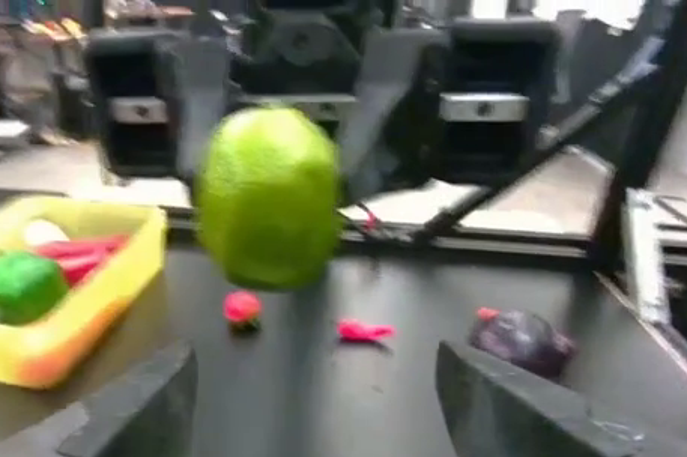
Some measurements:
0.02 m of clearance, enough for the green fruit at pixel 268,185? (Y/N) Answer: N.
